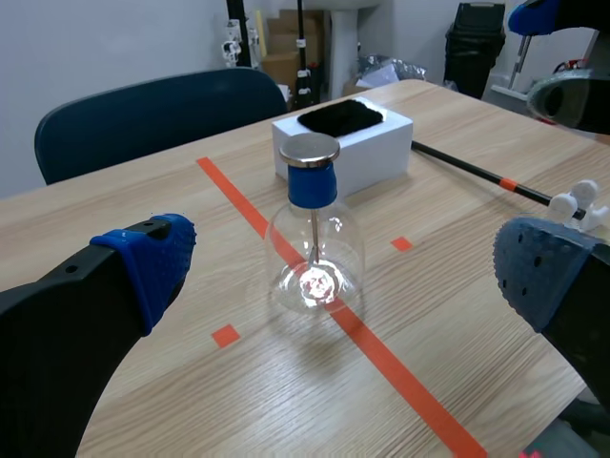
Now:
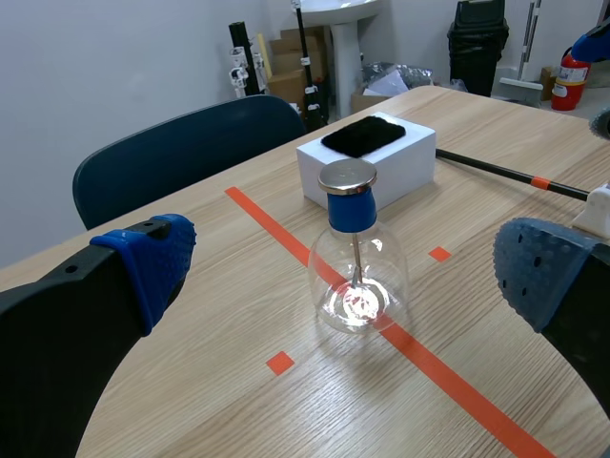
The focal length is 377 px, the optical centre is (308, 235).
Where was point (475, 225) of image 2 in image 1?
[440, 219]
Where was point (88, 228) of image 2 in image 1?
[47, 182]
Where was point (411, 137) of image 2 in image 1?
[388, 125]
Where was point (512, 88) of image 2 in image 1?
[502, 96]
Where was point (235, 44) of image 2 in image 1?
[231, 16]
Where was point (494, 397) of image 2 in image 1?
[433, 386]
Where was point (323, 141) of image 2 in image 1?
[300, 119]
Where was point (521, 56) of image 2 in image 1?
[514, 66]
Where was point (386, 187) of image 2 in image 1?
[357, 172]
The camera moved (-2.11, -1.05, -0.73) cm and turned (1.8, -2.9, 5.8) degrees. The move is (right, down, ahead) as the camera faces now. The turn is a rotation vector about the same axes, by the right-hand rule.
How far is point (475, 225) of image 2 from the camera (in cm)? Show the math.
Match in image 1: (440, 219)
Lens distortion: small
With the camera's turn undone = (440, 219) rotated by (-1.8, 2.9, -5.8) degrees = (460, 216)
Shift in x = 460 - 475 = -15 px
Pixels from centre = 460 - 308 = 152 px
Depth = (focal length * move right - pixels from centre * move ahead) / shift = (377 * (-2.11) - 152 * (-0.73)) / (-15) = (-795.47 - (-110.96)) / (-15) = -684.51 / (-15) = 45.6 cm
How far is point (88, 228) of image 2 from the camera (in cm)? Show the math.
Match in image 1: (47, 182)
Lens distortion: small
With the camera's turn undone = (47, 182) rotated by (-1.8, 2.9, -5.8) degrees = (72, 220)
Shift in x = 72 - 88 = -16 px
Pixels from centre = 72 - 308 = -236 px
Depth = (focal length * move right - pixels from centre * move ahead) / shift = (377 * (-2.11) - (-236) * (-0.73)) / (-16) = (-795.47 - 172.28) / (-16) = -967.75 / (-16) = 60.5 cm
